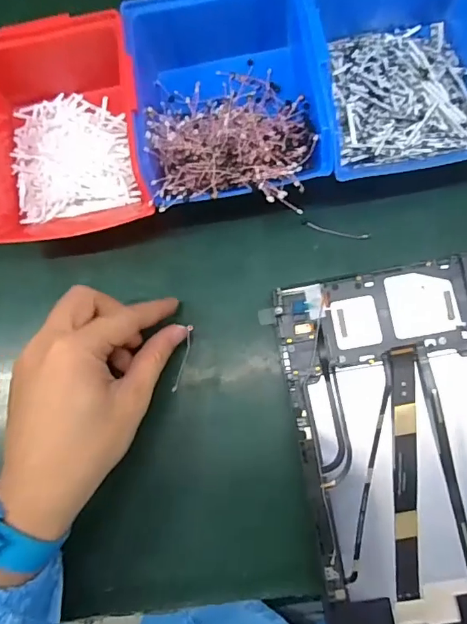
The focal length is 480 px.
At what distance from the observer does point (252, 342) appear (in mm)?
340

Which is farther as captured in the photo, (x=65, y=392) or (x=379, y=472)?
(x=379, y=472)

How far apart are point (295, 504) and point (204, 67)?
0.33 metres

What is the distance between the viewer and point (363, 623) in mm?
271

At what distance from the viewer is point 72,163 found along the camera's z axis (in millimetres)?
358

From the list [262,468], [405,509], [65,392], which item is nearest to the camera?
[65,392]

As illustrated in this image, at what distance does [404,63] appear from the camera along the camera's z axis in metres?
0.35

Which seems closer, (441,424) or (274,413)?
(441,424)

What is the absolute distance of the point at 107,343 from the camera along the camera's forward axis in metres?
0.28

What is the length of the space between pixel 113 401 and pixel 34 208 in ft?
0.58

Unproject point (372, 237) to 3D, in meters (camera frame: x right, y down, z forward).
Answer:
(0.100, -0.053, 0.341)

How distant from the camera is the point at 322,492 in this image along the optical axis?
0.29 meters

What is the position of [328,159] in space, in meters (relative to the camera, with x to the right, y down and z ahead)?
(0.061, -0.097, 0.305)

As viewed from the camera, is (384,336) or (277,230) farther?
(277,230)

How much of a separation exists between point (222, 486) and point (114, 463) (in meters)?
0.08

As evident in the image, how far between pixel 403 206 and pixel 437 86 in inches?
3.37

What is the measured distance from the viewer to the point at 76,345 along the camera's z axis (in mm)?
265

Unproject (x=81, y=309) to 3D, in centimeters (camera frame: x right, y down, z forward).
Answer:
(-9.4, -0.1, 30.0)

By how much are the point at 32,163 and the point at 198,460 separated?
25.3 centimetres

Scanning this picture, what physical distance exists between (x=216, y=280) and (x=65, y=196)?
0.13m

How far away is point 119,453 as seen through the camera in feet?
0.91

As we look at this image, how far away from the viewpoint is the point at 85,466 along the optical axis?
258mm

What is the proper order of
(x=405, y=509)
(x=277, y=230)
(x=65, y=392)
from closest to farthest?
(x=65, y=392)
(x=405, y=509)
(x=277, y=230)
